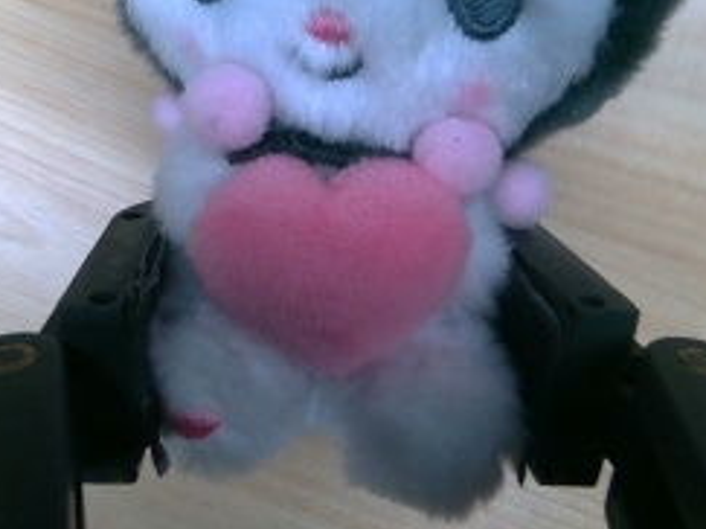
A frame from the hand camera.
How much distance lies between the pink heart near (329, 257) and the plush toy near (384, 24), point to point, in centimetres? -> 2.6
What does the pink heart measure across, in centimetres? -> 2.7
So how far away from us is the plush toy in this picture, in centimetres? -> 6.8
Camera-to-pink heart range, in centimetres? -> 6.9
